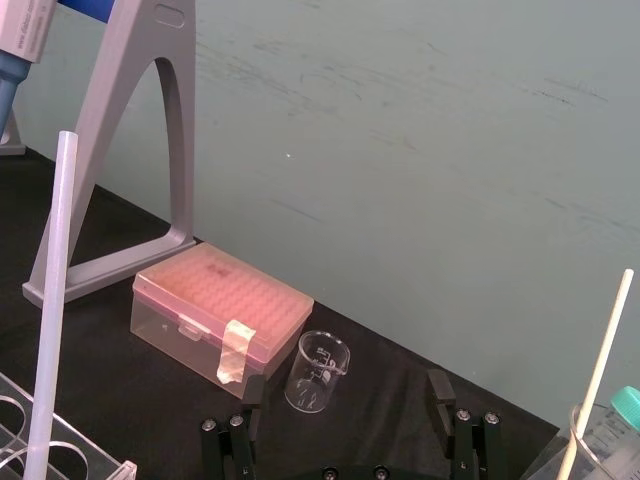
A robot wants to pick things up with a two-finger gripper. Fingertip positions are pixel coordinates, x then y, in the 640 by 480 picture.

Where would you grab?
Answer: [[281, 378], [343, 376]]

